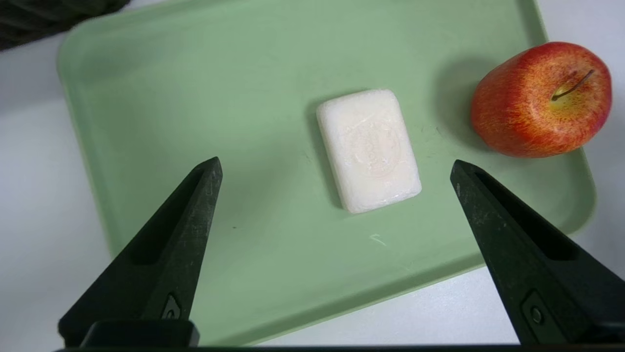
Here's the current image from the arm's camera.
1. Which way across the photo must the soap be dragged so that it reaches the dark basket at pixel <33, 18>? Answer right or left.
left
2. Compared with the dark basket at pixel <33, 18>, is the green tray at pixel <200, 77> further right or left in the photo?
right
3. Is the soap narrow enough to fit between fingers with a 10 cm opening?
Yes
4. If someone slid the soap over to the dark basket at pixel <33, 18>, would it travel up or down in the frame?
up
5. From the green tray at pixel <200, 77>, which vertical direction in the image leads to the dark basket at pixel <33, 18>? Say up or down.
up
